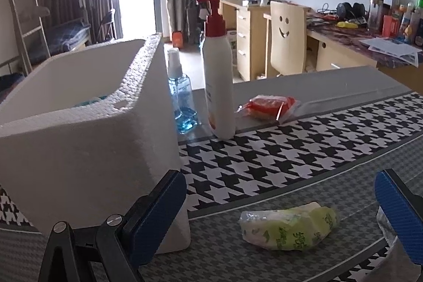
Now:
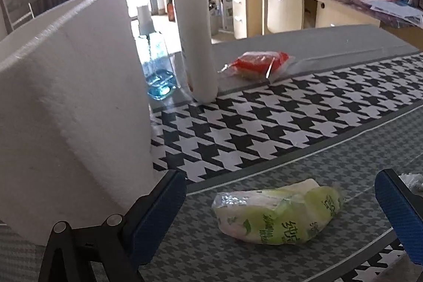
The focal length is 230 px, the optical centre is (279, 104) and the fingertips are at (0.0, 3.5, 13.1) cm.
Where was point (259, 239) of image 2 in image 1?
[275, 246]
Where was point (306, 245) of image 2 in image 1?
[311, 251]
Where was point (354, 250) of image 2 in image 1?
[349, 256]
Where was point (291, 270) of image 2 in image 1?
[299, 271]
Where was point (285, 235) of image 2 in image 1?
[296, 242]
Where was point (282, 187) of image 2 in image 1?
[292, 208]
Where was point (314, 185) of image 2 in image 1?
[317, 206]
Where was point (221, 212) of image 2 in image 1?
[246, 225]
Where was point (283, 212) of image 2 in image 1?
[294, 224]
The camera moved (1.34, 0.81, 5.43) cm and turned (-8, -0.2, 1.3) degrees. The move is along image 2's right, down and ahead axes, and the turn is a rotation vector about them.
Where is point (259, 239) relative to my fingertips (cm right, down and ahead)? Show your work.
Match in image 1: (275, 246)
Lens distortion: too large to triangulate
Depth ≈ 13.3 cm
Right of the camera ≈ -1.4 cm
Down from the camera ≈ 8.9 cm
From the fingertips = (right, down, depth) - fingertips = (-1.4, 8.9, 13.3) - (0.0, 3.5, 13.1) = (-1.4, 5.4, 0.2) cm
Would the fingertips close on that exact spot? no
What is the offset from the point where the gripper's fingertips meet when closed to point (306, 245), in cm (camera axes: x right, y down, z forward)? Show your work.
Match in image 1: (311, 251)
Lens distortion: too large to triangulate
Depth ≈ 14.2 cm
Right of the camera ≈ 1.9 cm
Down from the camera ≈ 10.1 cm
From the fingertips = (right, down, depth) - fingertips = (1.9, 10.1, 14.2) - (0.0, 3.5, 13.1) = (1.9, 6.6, 1.1) cm
Would the fingertips close on that exact spot? no
